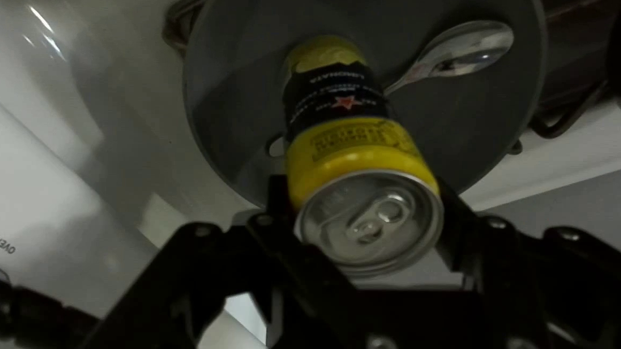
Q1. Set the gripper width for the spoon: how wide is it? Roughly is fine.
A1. 1 in

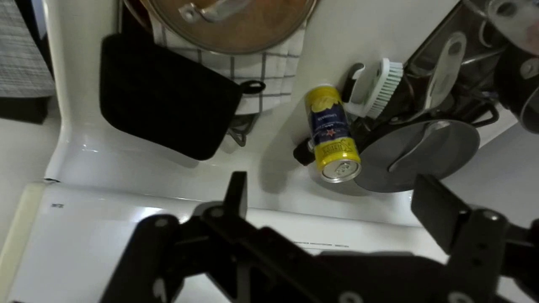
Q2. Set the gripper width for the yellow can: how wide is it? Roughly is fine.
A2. 2 in

